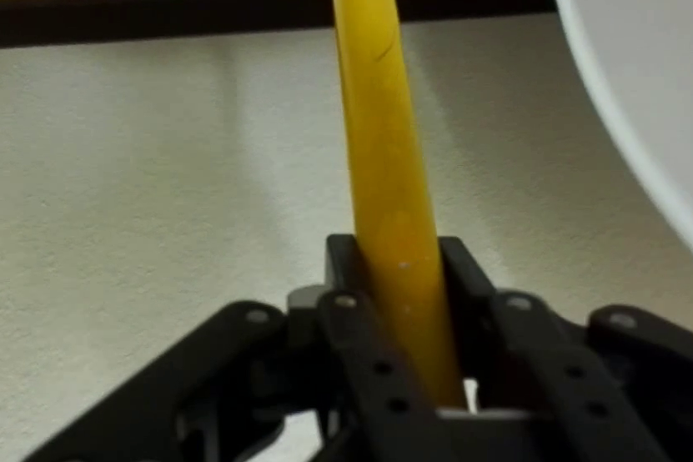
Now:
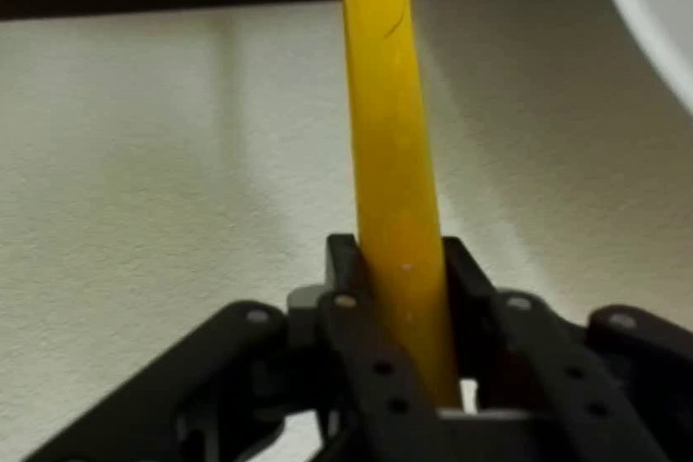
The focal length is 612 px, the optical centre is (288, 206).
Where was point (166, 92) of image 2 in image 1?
[177, 119]
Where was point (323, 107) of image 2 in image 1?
[327, 136]
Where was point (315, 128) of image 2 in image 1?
[319, 156]
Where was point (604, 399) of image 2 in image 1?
on the gripper
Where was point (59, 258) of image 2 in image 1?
[76, 282]
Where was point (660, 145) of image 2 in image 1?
hidden
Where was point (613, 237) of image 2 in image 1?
[601, 267]
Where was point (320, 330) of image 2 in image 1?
on the gripper
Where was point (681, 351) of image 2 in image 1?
on the gripper
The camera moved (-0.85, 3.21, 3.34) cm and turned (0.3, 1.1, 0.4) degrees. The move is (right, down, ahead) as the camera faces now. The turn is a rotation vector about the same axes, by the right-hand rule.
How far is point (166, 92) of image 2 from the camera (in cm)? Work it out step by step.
In image 1: (177, 119)
Lens distortion: small
Without the rotation = (177, 119) rotated by (-0.3, -1.1, -0.4) degrees = (164, 123)
Shift in y = 123 − 92 = 31 px
Pixels from centre = 123 − 206 = -83 px
Depth = (focal length × move down − pixels from centre × move ahead) / shift = (612 × 3.21 − (-83) × 3.34) / 31 = (1964.52 − (-277.22)) / 31 = 2241.74 / 31 = 72.3 cm
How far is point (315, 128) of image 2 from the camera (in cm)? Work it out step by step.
In image 1: (319, 156)
Lens distortion: small
Without the rotation = (319, 156) rotated by (-0.3, -1.1, -0.4) degrees = (307, 159)
Shift in y = 159 − 128 = 31 px
Pixels from centre = 159 − 206 = -47 px
Depth = (focal length × move down − pixels from centre × move ahead) / shift = (612 × 3.21 − (-47) × 3.34) / 31 = (1964.52 − (-156.98)) / 31 = 2121.5 / 31 = 68.4 cm
